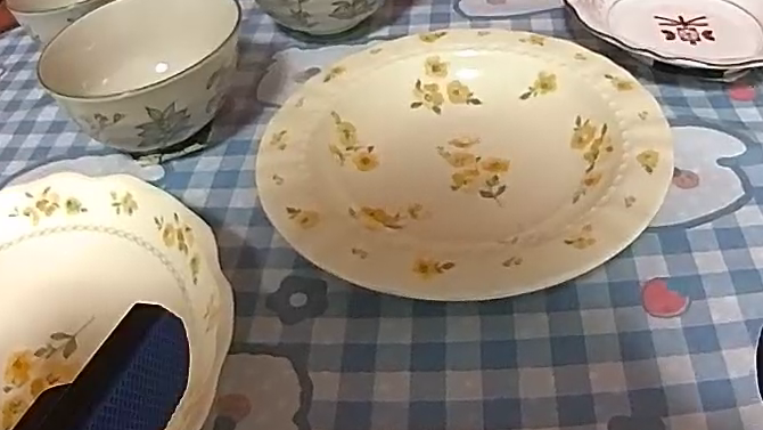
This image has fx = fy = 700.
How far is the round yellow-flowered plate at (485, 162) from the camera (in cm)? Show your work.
True size ≈ 19.9 cm
Edges: (256, 164), (671, 164)
Size in the image = 671 - 256 = 415 px
Distance = focal length * true size / size in the image = 700 * 19.9 / 415 = 33.6 cm
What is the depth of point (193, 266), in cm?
28.6
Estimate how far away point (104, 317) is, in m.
0.28
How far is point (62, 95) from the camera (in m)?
0.32
